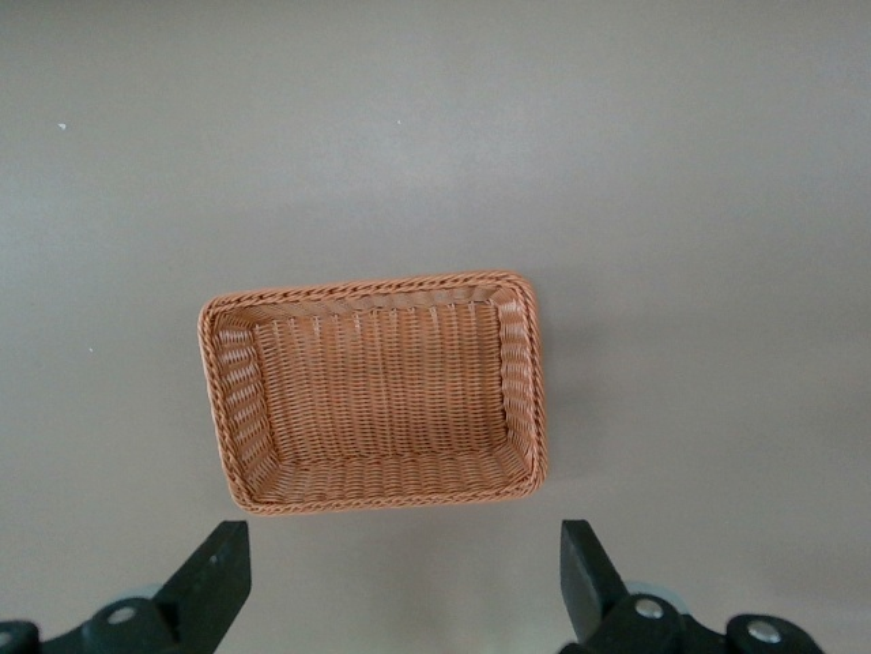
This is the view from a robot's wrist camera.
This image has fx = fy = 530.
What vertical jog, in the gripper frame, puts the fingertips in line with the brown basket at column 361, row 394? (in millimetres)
down: 45 millimeters
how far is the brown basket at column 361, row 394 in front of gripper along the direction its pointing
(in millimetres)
432 millimeters
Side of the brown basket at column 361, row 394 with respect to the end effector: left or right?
left
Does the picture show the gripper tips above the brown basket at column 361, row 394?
no
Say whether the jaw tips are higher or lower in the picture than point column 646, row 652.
higher
